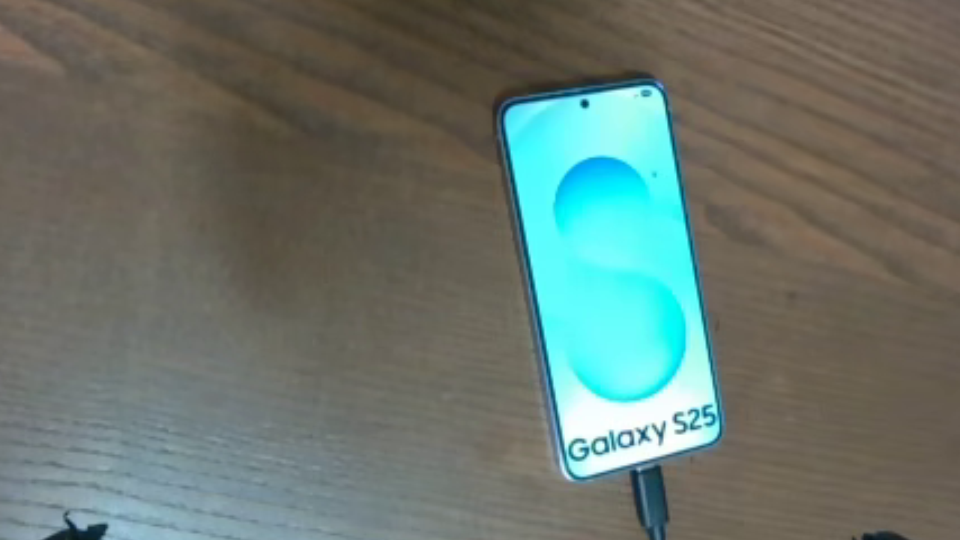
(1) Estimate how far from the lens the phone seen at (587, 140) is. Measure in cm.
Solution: Approx. 27.4 centimetres.
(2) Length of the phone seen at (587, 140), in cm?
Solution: Approx. 14.5 centimetres.
